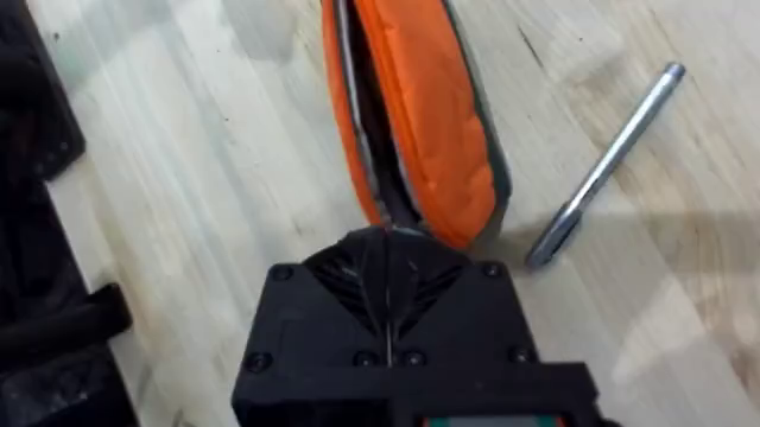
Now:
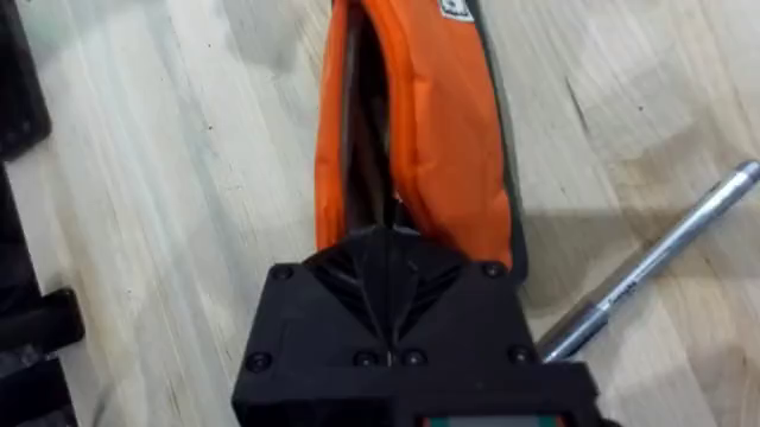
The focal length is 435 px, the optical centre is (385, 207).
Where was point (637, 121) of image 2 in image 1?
[579, 50]
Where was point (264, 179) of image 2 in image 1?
[278, 155]
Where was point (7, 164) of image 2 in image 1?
[48, 183]
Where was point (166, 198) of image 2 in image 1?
[194, 187]
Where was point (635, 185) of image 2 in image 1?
[586, 102]
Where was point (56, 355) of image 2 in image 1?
[107, 344]
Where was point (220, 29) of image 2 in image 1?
[225, 35]
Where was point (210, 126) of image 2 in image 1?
[227, 118]
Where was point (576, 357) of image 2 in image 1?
[561, 254]
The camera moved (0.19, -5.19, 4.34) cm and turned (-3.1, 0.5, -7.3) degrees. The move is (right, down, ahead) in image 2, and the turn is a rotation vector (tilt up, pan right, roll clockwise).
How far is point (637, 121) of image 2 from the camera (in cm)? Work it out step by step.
Same point in image 1: (579, 50)
Lens distortion: small
Corrected for the turn = (579, 50) rotated by (3.1, -0.5, 7.3) degrees = (598, 50)
Disparity in y = 50 − 121 = -71 px
Pixels from centre = 50 − 207 = -157 px
Depth = (focal length × move down − pixels from centre × move ahead) / disparity = (435 × (-5.19) − (-157) × 4.34) / (-71) = (-2257.65 − (-681.38)) / (-71) = -1576.27 / (-71) = 22.2 cm
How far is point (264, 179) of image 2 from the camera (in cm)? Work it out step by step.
Same point in image 1: (278, 155)
Lens distortion: small
Corrected for the turn = (278, 155) rotated by (3.1, -0.5, 7.3) degrees = (282, 117)
Disparity in y = 117 − 179 = -62 px
Pixels from centre = 117 − 207 = -90 px
Depth = (focal length × move down − pixels from centre × move ahead) / disparity = (435 × (-5.19) − (-90) × 4.34) / (-62) = (-2257.65 − (-390.6)) / (-62) = -1867.05 / (-62) = 30.1 cm
